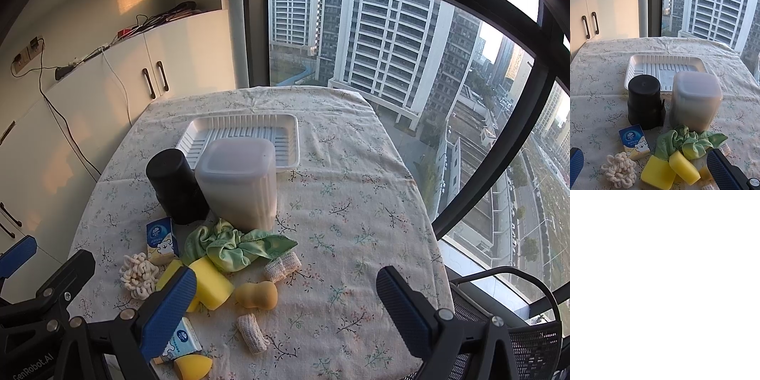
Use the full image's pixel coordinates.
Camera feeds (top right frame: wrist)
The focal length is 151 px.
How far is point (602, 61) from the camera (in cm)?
56.7
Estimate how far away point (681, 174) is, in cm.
25.3
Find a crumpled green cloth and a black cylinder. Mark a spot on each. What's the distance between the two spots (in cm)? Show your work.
Crumpled green cloth: pixel (685, 140), depth ≈ 31.3 cm
Black cylinder: pixel (644, 102), depth ≈ 31.1 cm
Offset across the image ≈ 11.9 cm
Depth offset = 31.3 - 31.1 = 0.2 cm
Straight-line distance = √(offset across the image² + depth offset²) = √(11.9² + 0.2²) = 11.9 cm
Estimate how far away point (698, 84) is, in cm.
30.1
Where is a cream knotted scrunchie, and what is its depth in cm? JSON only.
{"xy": [619, 169], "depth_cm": 27.4}
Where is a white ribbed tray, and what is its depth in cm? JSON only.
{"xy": [665, 68], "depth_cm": 53.0}
